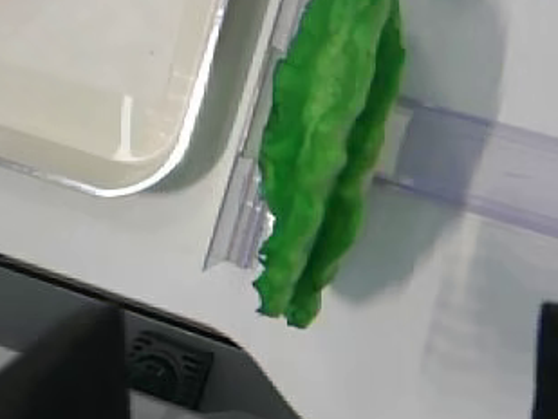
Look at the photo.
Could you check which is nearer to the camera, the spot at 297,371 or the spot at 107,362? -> spot at 107,362
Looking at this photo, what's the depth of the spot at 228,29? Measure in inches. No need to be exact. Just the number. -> 13
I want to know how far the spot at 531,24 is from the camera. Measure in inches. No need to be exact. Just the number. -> 12
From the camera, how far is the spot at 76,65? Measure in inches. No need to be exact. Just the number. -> 13
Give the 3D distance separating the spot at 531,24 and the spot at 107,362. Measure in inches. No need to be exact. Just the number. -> 9
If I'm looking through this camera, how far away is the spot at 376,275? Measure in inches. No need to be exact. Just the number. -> 13
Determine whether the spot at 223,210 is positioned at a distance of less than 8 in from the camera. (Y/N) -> N
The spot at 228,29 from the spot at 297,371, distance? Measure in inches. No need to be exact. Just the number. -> 5
